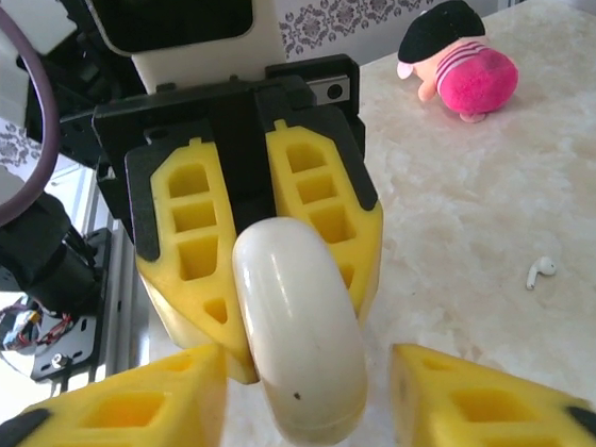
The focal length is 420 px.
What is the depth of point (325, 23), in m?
0.690
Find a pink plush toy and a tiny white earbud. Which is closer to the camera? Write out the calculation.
Pink plush toy: pixel (444, 48), depth ≈ 53.6 cm
Tiny white earbud: pixel (543, 266), depth ≈ 35.7 cm
Compare the depths: 35.7 < 53.6
Closer: tiny white earbud
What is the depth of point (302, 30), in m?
0.686
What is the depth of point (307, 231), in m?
0.097
